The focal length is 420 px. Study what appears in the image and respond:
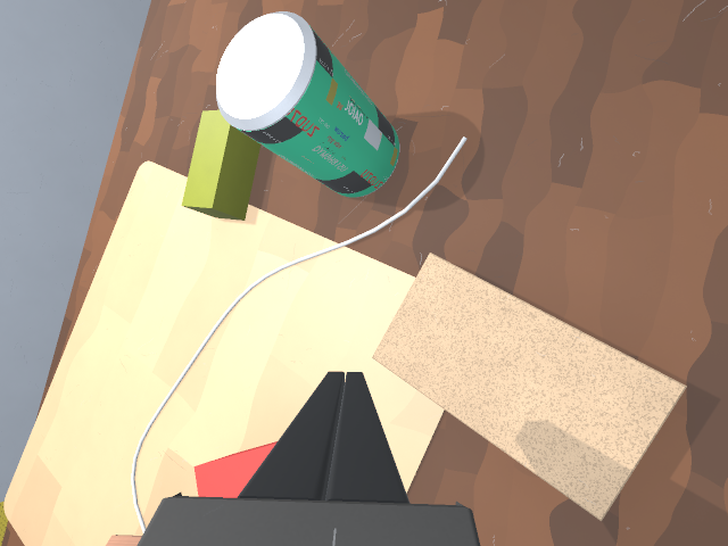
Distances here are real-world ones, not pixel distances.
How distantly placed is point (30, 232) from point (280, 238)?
1.624 feet

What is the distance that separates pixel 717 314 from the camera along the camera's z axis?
8.51 inches

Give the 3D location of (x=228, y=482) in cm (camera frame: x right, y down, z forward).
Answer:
(-9.2, 14.2, 28.4)

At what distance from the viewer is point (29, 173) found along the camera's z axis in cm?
59.7

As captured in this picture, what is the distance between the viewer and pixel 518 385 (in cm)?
22.3

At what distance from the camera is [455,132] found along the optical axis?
0.967 feet

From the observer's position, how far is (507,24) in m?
0.290

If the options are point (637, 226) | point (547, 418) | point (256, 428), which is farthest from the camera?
point (256, 428)

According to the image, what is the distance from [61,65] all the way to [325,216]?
553mm

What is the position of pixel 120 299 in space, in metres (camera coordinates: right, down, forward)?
(-0.248, 0.027, 0.426)

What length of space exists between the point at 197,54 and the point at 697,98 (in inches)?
16.93

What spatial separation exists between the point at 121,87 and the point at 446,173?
64.1 cm

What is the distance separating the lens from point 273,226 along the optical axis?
1.154 ft

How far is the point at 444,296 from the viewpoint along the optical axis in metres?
0.248

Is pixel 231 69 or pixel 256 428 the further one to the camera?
pixel 256 428

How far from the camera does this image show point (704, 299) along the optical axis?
21.9 centimetres

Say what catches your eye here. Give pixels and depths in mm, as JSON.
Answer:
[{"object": "can", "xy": [305, 105], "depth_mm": 213}, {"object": "block", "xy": [221, 170], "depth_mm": 337}, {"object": "box", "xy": [528, 382], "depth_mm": 221}]

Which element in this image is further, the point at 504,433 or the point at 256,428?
the point at 256,428
